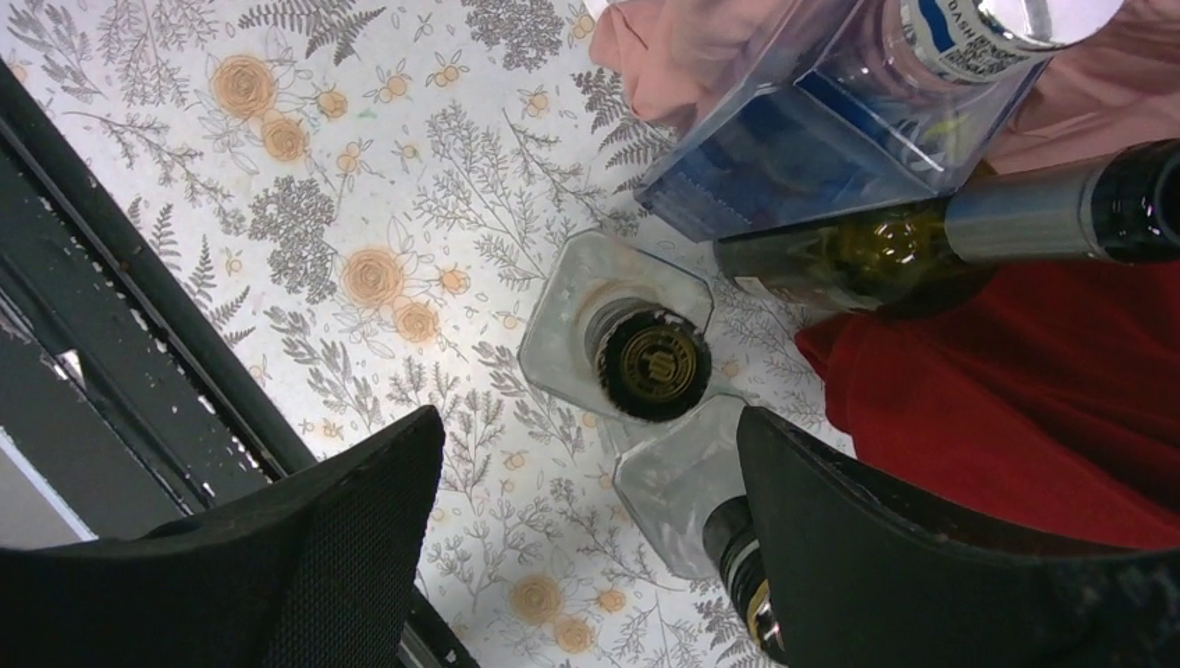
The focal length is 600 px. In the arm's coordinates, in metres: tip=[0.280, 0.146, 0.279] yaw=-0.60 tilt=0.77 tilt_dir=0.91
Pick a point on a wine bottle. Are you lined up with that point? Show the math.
Wine bottle: at (899, 260)
Spot straight below the gripper: (572, 328)
Gap right in the image ≈ 0.123 m
Gap up in the image ≈ 0.040 m
Image right, in the arm's axes = (cos(yaw), sin(yaw)) = (cos(-0.60), sin(-0.60)) = (0.825, -0.565)
Image up, in the arm's axes = (-sin(yaw), cos(yaw)) = (0.565, 0.825)
Move = gap right × image right + gap up × image up = 0.123 × (0.825, -0.565) + 0.040 × (0.565, 0.825) = (0.124, -0.036) m
Target = tip + move = (0.280, 0.146) + (0.124, -0.036) = (0.404, 0.110) m
Distance to move = √(0.124² + (-0.036)²) = 0.129 m
Lined up (within 0.02 m)? 0.129 ≥ 0.02, so no
